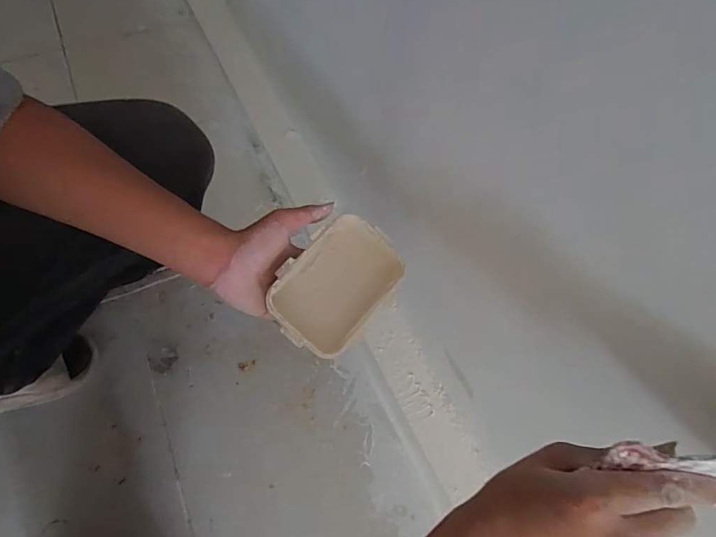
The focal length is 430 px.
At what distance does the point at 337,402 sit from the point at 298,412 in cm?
6.5

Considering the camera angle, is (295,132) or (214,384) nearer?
(214,384)

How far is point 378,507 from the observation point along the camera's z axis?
63.0 centimetres

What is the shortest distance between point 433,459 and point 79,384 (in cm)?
54.8

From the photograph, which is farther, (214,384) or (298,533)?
(214,384)

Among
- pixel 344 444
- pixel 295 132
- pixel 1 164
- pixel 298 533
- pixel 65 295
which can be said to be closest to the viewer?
pixel 1 164

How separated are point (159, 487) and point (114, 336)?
254mm

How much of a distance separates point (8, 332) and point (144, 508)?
1.051 ft

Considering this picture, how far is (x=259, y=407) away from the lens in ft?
2.225

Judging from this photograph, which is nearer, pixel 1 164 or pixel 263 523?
pixel 1 164

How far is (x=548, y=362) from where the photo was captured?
0.624m

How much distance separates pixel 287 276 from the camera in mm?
423

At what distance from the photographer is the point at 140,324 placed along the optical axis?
70.9cm

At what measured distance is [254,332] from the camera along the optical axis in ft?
2.376

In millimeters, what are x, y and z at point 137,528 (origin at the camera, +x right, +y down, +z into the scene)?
(-313, 367, 579)

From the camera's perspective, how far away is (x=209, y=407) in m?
0.667

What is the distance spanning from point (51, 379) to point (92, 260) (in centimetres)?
28.4

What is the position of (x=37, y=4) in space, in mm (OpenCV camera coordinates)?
(-897, -738, 1192)

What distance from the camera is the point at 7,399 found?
58.1 cm

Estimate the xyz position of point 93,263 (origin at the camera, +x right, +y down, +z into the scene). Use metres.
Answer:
(-0.289, -0.005, 0.457)

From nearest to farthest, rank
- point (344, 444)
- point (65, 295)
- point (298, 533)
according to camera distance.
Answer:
point (65, 295), point (298, 533), point (344, 444)

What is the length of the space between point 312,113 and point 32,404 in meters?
0.664

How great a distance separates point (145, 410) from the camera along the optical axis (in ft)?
2.125
